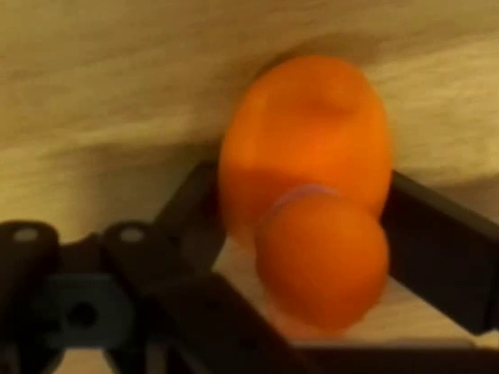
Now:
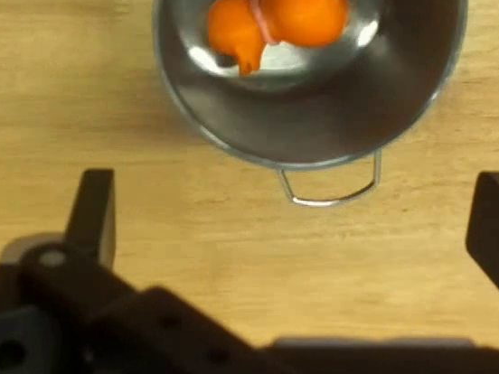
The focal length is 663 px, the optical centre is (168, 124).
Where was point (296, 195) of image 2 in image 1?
out of view
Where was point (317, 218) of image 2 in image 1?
out of view
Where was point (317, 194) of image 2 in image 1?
out of view
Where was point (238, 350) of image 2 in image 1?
on the gripper
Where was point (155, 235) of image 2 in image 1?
out of view
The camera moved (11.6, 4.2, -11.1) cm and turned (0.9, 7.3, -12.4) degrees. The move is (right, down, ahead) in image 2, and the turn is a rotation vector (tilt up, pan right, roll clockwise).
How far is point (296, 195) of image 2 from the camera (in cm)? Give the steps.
In image 1: out of view, so can't triangulate
Estimated depth ~ 29.9 cm
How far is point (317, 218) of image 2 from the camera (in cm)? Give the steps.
In image 1: out of view, so can't triangulate
Estimated depth ~ 30.4 cm
